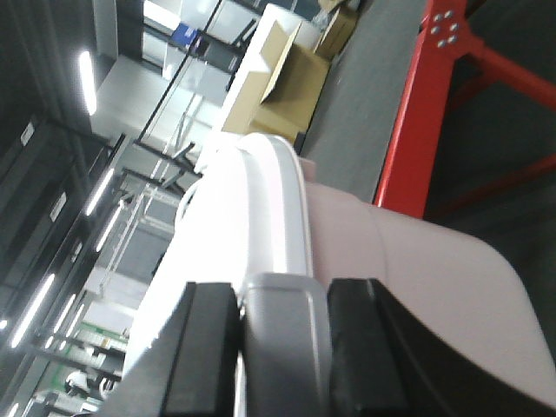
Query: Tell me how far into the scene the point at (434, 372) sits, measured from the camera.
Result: The estimated depth of the point at (434, 372) from the camera is 7.3 centimeters.
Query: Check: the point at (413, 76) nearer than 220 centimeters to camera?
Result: yes
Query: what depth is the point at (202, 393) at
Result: Measured from the camera, the point at (202, 393) is 7.1 centimeters away.
